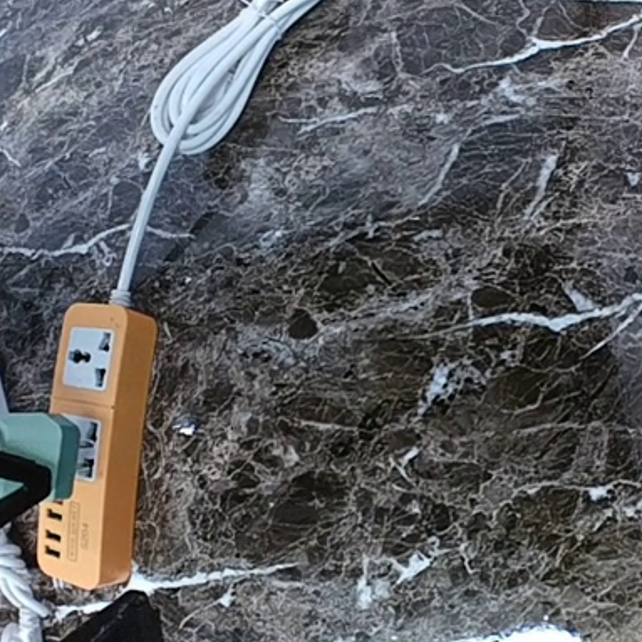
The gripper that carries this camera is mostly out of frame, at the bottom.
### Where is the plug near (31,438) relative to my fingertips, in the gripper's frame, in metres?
The hand-frame displacement from the fingertips to the plug near (31,438) is 0.177 metres left, 0.053 metres down and 0.127 metres forward.

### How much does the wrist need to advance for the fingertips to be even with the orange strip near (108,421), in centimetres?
16.9 centimetres along the approach axis.

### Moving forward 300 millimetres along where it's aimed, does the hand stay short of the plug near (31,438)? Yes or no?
No.

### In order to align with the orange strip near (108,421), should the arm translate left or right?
left

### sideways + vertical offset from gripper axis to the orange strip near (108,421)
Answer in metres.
The gripper should go 0.158 metres left and 0.069 metres down.

